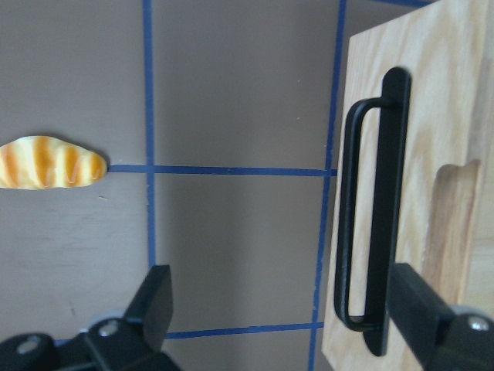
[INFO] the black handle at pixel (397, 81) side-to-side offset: right: 10.2 centimeters
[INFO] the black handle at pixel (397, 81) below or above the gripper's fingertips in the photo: above
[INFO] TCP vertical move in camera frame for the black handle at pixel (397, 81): up
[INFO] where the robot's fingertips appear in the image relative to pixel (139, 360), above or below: above
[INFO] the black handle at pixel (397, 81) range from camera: 29.4 centimeters
